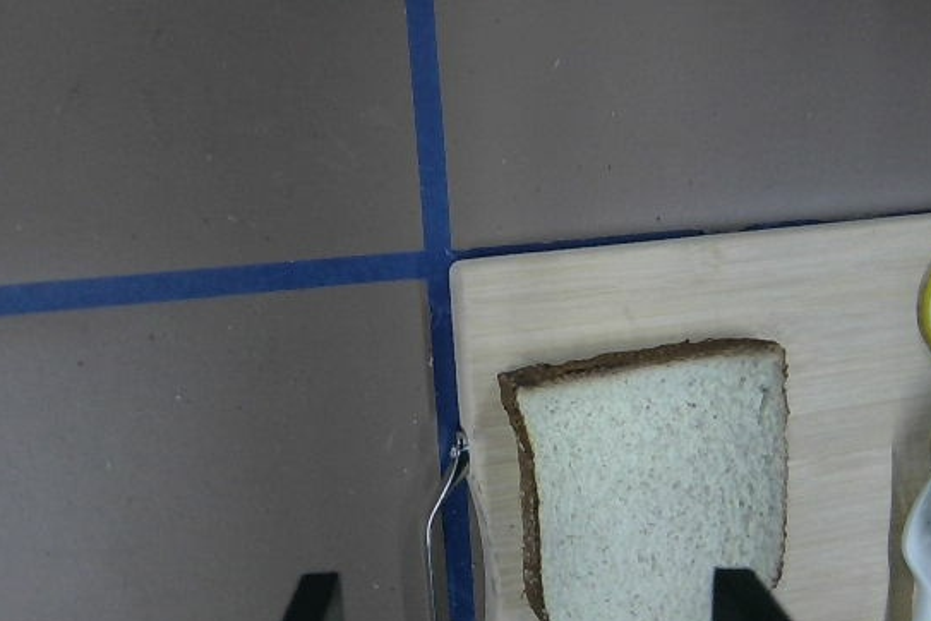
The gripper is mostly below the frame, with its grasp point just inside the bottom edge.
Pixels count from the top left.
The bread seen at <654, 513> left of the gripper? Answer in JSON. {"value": false}
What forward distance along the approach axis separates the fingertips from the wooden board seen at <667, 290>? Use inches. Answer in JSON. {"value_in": 5.6}
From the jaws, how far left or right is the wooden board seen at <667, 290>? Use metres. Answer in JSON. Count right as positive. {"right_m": 0.063}
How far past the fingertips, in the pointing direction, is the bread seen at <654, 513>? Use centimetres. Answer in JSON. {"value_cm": 13.3}
